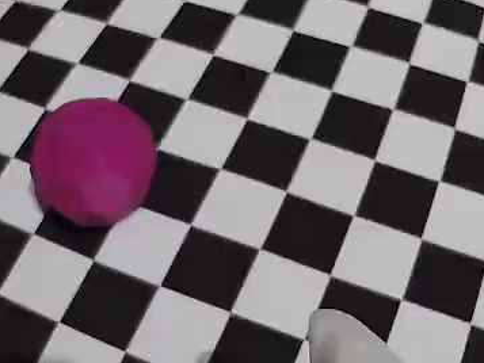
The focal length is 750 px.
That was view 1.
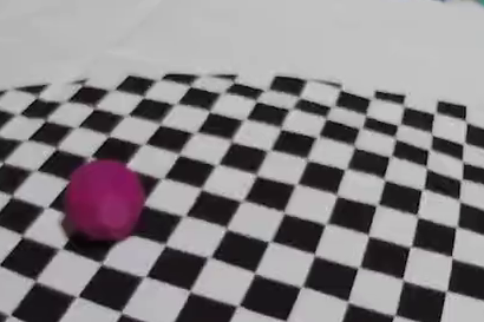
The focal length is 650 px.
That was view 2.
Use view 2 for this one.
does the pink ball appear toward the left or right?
left
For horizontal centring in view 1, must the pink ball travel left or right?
right
